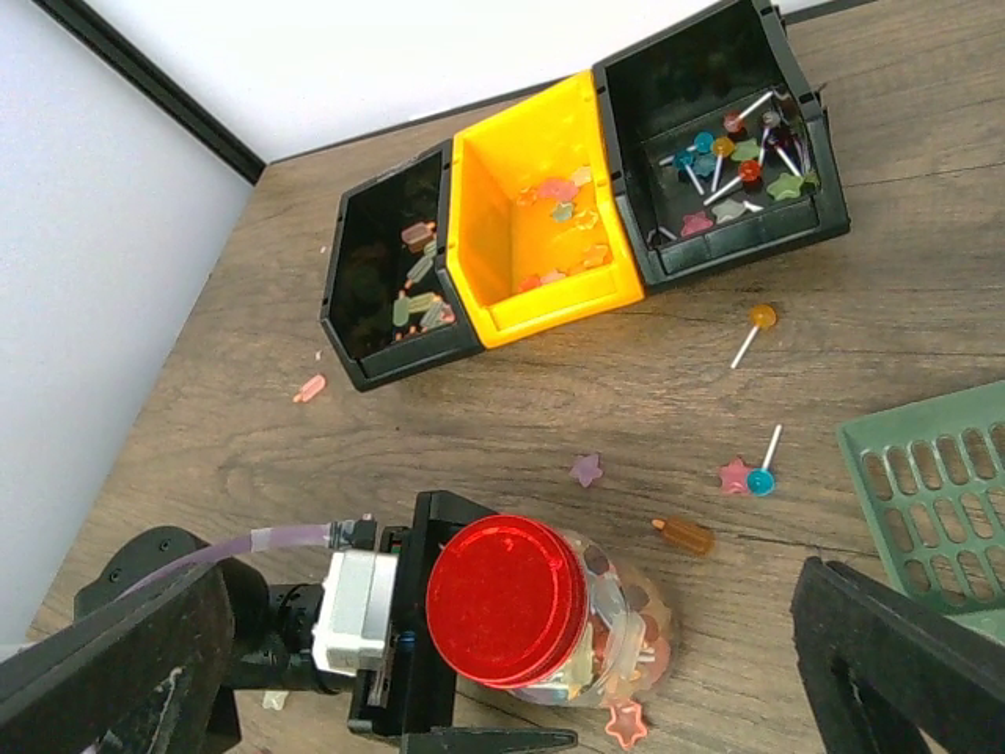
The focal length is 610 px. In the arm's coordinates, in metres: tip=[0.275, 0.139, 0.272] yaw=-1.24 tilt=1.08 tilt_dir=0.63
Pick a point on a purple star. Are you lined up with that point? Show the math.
Purple star: pixel (588, 470)
Where the gripper would land if it went straight down: (777, 711)
Error right in the image ~ -0.083 m
Error up in the image ~ 0.138 m
Image right, in the arm's axes = (cos(yaw), sin(yaw)) = (cos(-1.24), sin(-1.24)) = (0.325, -0.946)
Image up, in the arm's axes = (-sin(yaw), cos(yaw)) = (0.946, 0.325)
Move = error right * image right + error up * image up = -0.083 * (0.325, -0.946) + 0.138 * (0.946, 0.325) = (0.104, 0.123) m
Target = tip + move = (0.275, 0.139) + (0.104, 0.123) = (0.379, 0.262) m
Length of the move = sqrt(0.104**2 + 0.123**2) = 0.161 m
Lined up (within 0.02 m)? 0.161 >= 0.02, so no
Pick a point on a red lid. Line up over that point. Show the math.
Red lid: pixel (507, 581)
Where the gripper would land if it went straight down: (777, 711)
Error right in the image ~ -0.069 m
Error up in the image ~ 0.039 m
Image right, in the arm's axes = (cos(yaw), sin(yaw)) = (cos(-1.24), sin(-1.24)) = (0.325, -0.946)
Image up, in the arm's axes = (-sin(yaw), cos(yaw)) = (0.946, 0.325)
Move = error right * image right + error up * image up = -0.069 * (0.325, -0.946) + 0.039 * (0.946, 0.325) = (0.014, 0.078) m
Target = tip + move = (0.275, 0.139) + (0.014, 0.078) = (0.289, 0.217) m
Length of the move = sqrt(0.014**2 + 0.078**2) = 0.079 m
Lined up to begin with (within 0.02 m)? 0.079 >= 0.02, so no
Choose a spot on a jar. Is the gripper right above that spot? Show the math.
Jar: pixel (536, 616)
Where the gripper would land if it went straight down: (777, 711)
Error right in the image ~ -0.058 m
Error up in the image ~ 0.025 m
Image right, in the arm's axes = (cos(yaw), sin(yaw)) = (cos(-1.24), sin(-1.24)) = (0.325, -0.946)
Image up, in the arm's axes = (-sin(yaw), cos(yaw)) = (0.946, 0.325)
Move = error right * image right + error up * image up = -0.058 * (0.325, -0.946) + 0.025 * (0.946, 0.325) = (0.005, 0.063) m
Target = tip + move = (0.275, 0.139) + (0.005, 0.063) = (0.280, 0.202) m
Length of the move = sqrt(0.005**2 + 0.063**2) = 0.063 m
Lined up (within 0.02 m)? 0.063 >= 0.02, so no
